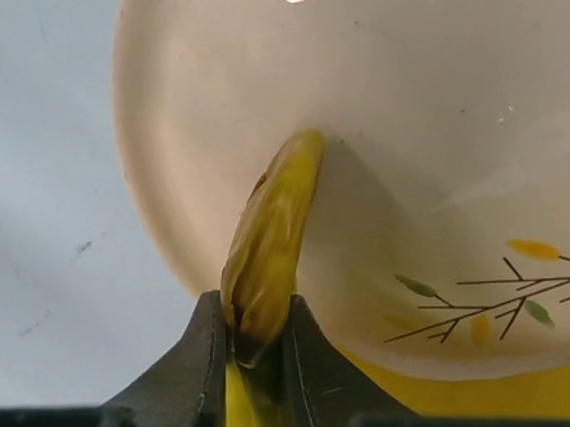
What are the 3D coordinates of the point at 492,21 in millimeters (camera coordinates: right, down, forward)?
(46, -43, 132)

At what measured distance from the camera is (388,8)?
0.134 meters

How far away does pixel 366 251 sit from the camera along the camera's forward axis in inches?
6.95

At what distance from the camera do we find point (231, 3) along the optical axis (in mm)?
138

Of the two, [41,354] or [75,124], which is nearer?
[75,124]

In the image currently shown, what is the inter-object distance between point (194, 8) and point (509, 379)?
15.3 centimetres

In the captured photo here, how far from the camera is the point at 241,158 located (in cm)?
16.4

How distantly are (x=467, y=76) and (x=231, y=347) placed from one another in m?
0.085

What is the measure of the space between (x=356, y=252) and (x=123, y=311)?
0.099 m

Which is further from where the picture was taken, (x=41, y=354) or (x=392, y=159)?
(x=41, y=354)

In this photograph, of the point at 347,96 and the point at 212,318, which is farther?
the point at 347,96

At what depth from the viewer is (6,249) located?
211 millimetres

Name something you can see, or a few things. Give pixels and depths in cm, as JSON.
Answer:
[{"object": "tan plate", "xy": [489, 72], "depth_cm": 13.9}, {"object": "yellow banana", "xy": [273, 223], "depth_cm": 11.3}]

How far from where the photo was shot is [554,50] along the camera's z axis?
0.441 feet

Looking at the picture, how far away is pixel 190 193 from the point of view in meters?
0.173

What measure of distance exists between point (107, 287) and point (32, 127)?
68mm

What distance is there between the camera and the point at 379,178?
0.527ft

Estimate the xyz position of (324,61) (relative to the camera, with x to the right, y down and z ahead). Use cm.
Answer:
(0.9, -3.7, 14.3)
